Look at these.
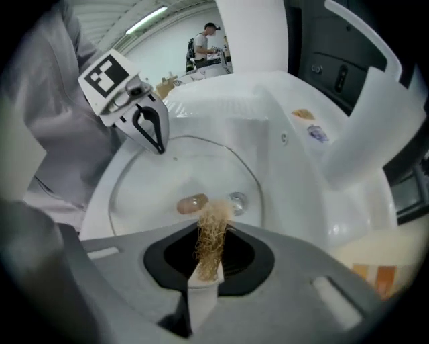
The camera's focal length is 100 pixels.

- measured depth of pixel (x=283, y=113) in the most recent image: 0.160 m
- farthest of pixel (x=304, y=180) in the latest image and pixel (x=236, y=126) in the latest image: Pixel (x=236, y=126) in the latest image
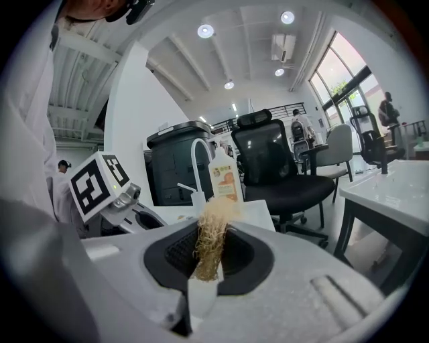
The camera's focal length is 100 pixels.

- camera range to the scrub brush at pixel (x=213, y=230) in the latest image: 0.080 m
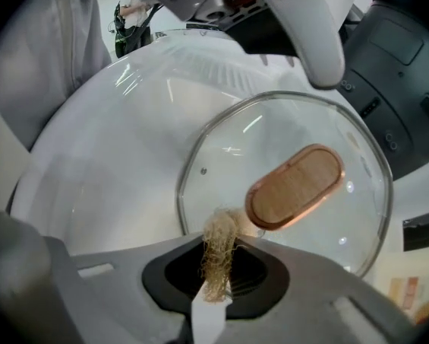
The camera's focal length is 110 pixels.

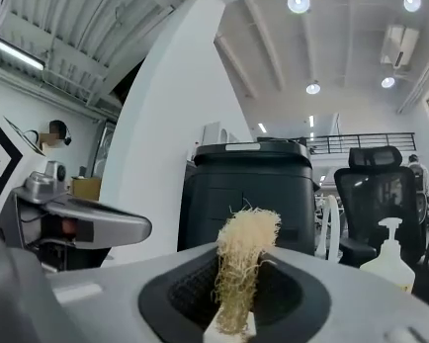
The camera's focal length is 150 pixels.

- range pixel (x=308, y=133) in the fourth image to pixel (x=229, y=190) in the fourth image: 5.858 m
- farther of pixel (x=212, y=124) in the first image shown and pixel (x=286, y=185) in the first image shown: Pixel (x=212, y=124) in the first image shown
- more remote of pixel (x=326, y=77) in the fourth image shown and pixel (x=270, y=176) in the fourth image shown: Pixel (x=326, y=77) in the fourth image shown
